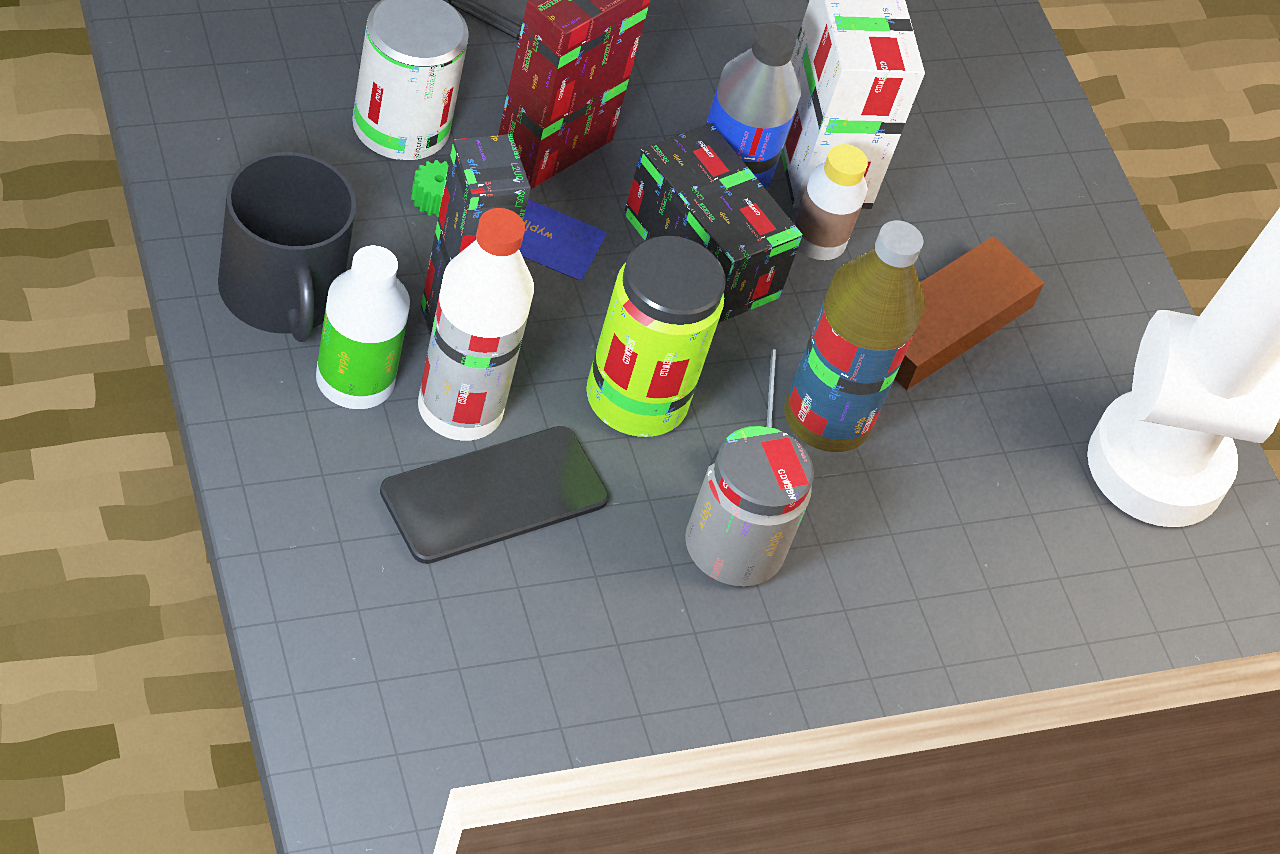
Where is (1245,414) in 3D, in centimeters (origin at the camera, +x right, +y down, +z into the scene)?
(41.7, -0.9, 183.3)

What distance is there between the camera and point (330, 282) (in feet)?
6.083

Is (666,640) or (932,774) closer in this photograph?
(932,774)

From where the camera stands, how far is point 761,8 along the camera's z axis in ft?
7.106

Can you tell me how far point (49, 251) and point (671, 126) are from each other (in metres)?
0.936

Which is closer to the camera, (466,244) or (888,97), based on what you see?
(466,244)

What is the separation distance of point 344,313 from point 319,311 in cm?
9.8

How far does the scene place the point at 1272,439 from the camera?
2919 millimetres

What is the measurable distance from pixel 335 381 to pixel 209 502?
124 mm

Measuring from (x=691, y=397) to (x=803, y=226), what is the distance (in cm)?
20.0

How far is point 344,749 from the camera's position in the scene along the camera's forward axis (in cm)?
168.8

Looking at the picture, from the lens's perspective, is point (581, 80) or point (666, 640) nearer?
point (666, 640)

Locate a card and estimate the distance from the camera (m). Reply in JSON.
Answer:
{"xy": [559, 240], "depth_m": 1.975}

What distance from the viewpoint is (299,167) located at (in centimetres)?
186.3

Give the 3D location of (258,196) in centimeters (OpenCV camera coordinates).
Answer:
(-26.9, -16.3, 187.7)

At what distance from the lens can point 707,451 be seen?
1885mm

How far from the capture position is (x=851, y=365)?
71.96 inches

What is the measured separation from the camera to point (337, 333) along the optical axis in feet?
5.881
